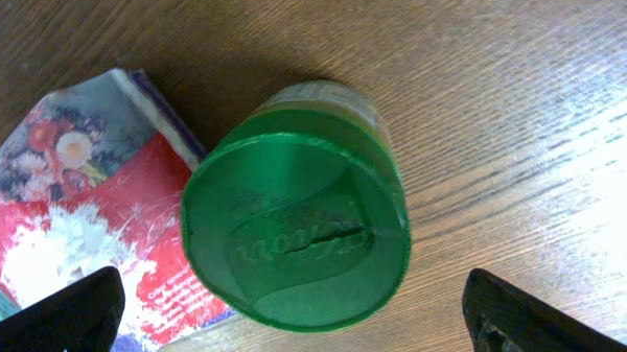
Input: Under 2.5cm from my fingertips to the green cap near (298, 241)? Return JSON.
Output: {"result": true}
